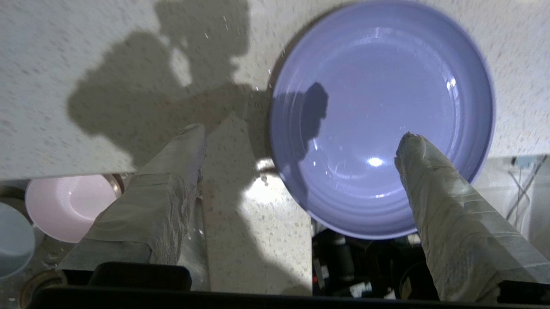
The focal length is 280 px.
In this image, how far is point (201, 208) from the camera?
253 millimetres

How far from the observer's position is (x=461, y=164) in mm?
264

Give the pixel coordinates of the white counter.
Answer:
(65, 51)

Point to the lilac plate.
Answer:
(382,116)
